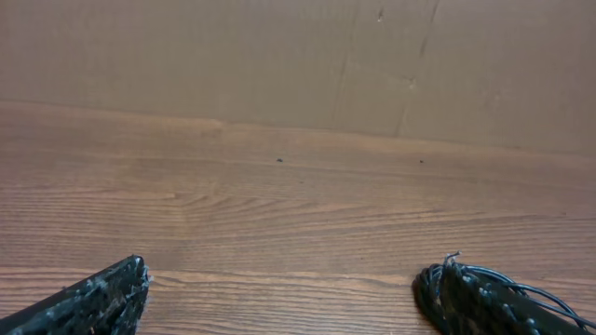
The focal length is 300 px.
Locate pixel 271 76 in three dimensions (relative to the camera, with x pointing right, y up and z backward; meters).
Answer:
(-0.052, 0.172, -0.571)

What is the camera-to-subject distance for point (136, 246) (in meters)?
0.307

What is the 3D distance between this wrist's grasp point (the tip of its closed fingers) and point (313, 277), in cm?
22.2

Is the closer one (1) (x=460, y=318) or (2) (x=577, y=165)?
(1) (x=460, y=318)

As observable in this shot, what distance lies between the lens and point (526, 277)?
1.120ft

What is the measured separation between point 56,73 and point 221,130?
1.001 ft

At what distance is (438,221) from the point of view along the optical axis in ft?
1.340

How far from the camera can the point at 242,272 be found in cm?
29.7

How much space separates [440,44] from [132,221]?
0.591m

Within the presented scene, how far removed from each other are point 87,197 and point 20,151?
16.2cm

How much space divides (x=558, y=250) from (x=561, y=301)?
0.102 meters

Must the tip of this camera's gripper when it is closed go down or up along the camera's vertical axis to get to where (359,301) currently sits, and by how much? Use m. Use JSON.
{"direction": "down", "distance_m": 0.093}

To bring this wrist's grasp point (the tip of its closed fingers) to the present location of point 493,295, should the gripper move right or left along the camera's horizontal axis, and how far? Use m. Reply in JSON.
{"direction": "right", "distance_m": 0.047}

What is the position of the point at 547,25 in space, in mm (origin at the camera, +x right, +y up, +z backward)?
(472, 271, -570)

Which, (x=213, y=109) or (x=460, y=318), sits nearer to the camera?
(x=460, y=318)

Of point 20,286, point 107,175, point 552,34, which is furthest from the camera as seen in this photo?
point 552,34

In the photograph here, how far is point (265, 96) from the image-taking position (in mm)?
587

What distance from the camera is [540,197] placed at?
507mm

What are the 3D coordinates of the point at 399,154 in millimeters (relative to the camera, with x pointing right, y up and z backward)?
(192, 25, -576)

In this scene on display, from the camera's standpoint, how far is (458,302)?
85mm

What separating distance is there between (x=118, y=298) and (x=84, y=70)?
60.1cm

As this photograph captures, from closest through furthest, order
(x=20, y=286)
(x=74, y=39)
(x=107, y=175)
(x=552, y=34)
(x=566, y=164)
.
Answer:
(x=20, y=286) → (x=107, y=175) → (x=74, y=39) → (x=552, y=34) → (x=566, y=164)

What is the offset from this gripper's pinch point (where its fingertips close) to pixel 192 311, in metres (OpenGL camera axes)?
(-0.090, -0.088, -0.160)

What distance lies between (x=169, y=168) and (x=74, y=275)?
7.49 inches

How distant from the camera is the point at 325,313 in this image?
0.889 ft

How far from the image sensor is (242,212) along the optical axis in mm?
372

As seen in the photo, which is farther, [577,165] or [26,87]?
[577,165]
